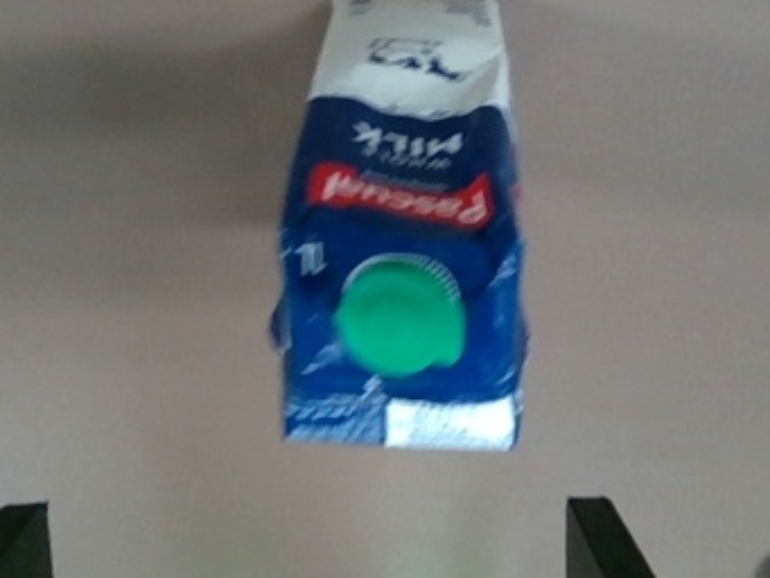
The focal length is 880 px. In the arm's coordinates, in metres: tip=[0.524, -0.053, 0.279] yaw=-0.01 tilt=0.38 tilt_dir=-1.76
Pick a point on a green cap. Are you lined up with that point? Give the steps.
Green cap: at (398, 314)
Where the gripper would land: (346, 258)
Gap right in the image ≈ 0.015 m
Gap up in the image ≈ -0.010 m
Image right, in the arm's axes = (cos(yaw), sin(yaw)) = (cos(-0.01), sin(-0.01)) = (1.000, -0.010)
Image up, in the arm's axes = (-sin(yaw), cos(yaw)) = (0.010, 1.000)
Move = gap right × image right + gap up × image up = 0.015 × (1.000, -0.010) + (-0.010) × (0.010, 1.000) = (0.015, -0.010) m
New position = tip + move = (0.524, -0.053) + (0.015, -0.010) = (0.539, -0.063) m
Distance to move = √(0.015² + (-0.010)²) = 0.018 m
Lined up (within 0.02 m)? 0.018 < 0.02, so yes
